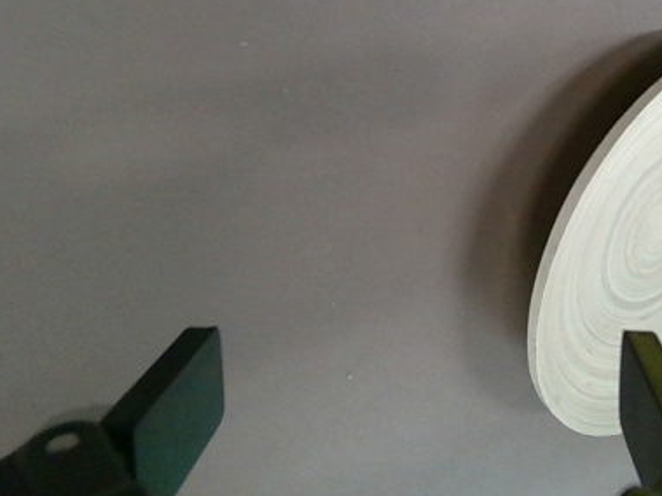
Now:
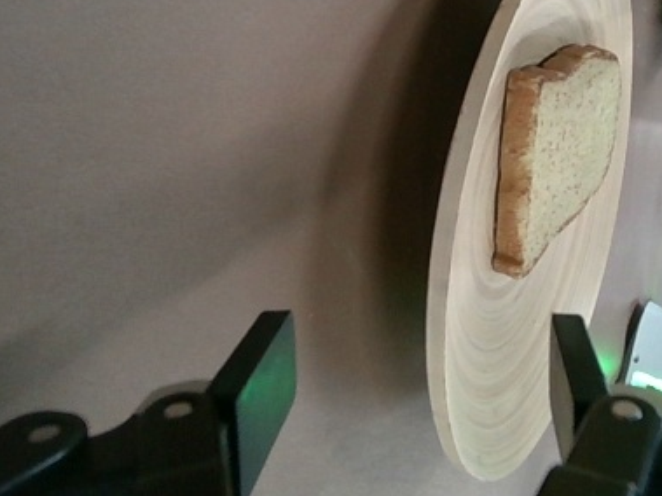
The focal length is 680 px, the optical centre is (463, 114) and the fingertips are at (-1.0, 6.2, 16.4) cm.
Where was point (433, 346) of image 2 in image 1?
[533, 312]
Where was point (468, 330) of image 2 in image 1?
[586, 316]
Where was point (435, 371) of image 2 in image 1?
[531, 331]
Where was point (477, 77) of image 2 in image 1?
[620, 126]
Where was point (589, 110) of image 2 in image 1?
out of view
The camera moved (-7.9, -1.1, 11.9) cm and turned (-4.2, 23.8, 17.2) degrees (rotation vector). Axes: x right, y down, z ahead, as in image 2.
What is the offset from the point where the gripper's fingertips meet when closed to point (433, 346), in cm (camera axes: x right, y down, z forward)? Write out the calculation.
In image 1: (533, 312)
Lens distortion: small
Corrected for the turn = (533, 312) rotated by (4.2, -23.8, -17.2) degrees = (299, 277)
Parallax in x = 299 - 433 = -134 px
Pixels from centre = 299 - 463 = -164 px
Depth = (focal length * move right - pixels from centre * move ahead) / parallax = (680 * (-7.9) - (-164) * 11.9) / (-134) = (-5372 - (-1951.6)) / (-134) = -3420.4 / (-134) = 25.5 cm
Right of the camera = (x - centre x) * depth / focal length = (433 - 463) * 25.5 / 680 = -1.1 cm
Down from the camera = (y - centre y) * depth / focal length = (346 - 114) * 25.5 / 680 = 8.7 cm
Offset = (right, down, depth) - fingertips = (-1.1, 8.7, 25.5) - (-1.0, 6.2, 16.4) = (-0.1, 2.5, 9.1) cm
If I closed now, would that point be between the fingertips? no
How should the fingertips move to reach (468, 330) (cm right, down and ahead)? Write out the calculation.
In image 1: (586, 316)
Lens distortion: small
Corrected for the turn = (586, 316) rotated by (4.2, -23.8, -17.2) degrees = (350, 260)
Parallax in x = 350 - 468 = -118 px
Pixels from centre = 350 - 463 = -113 px
Depth = (focal length * move right - pixels from centre * move ahead) / parallax = (680 * (-7.9) - (-113) * 11.9) / (-118) = (-5372 - (-1344.7)) / (-118) = -4027.3 / (-118) = 34.1 cm
Right of the camera = (x - centre x) * depth / focal length = (468 - 463) * 34.1 / 680 = 0.3 cm
Down from the camera = (y - centre y) * depth / focal length = (330 - 114) * 34.1 / 680 = 10.8 cm
Offset = (right, down, depth) - fingertips = (0.3, 10.8, 34.1) - (-1.0, 6.2, 16.4) = (1.3, 4.6, 17.7) cm
If I closed now, would that point be between the fingertips? no
